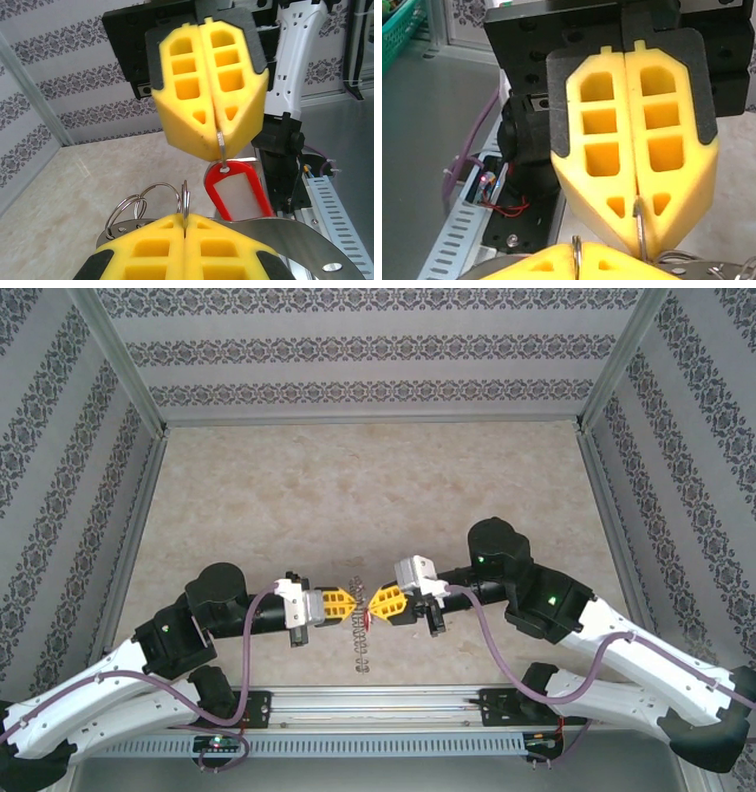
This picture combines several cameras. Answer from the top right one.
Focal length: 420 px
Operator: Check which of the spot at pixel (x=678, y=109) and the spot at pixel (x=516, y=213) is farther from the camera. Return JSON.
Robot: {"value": "spot at pixel (x=516, y=213)"}
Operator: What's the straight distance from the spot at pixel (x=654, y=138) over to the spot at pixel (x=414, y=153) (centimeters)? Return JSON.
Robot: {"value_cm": 49.2}
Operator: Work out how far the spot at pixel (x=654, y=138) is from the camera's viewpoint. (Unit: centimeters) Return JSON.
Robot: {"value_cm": 12.3}
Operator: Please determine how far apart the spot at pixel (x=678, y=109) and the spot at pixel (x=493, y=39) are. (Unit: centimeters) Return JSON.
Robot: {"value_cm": 7.5}
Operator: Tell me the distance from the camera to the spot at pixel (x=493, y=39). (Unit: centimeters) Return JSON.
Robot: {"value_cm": 15.6}
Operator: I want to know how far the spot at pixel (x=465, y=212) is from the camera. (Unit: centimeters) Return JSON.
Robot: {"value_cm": 49.7}
